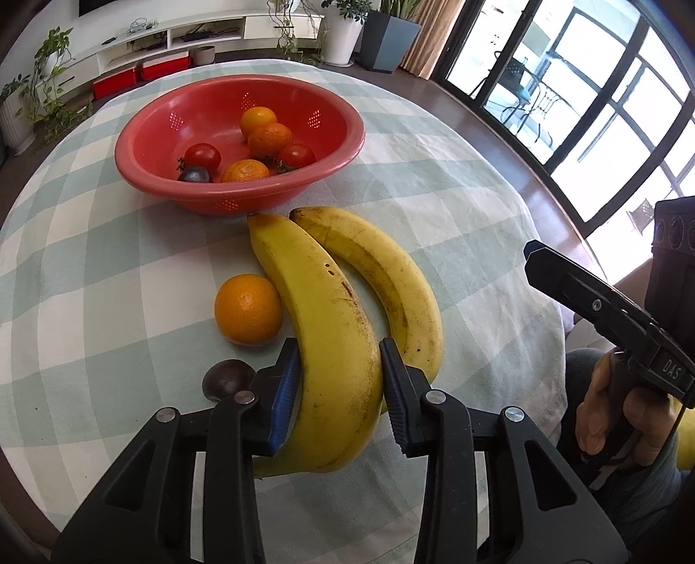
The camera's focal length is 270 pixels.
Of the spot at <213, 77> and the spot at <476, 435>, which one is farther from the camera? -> the spot at <213, 77>
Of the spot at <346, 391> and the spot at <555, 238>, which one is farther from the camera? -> the spot at <555, 238>
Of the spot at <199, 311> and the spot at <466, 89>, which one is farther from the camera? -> the spot at <466, 89>
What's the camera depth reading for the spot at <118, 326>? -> about 5.2 inches
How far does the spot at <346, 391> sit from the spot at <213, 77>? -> about 19.1 inches
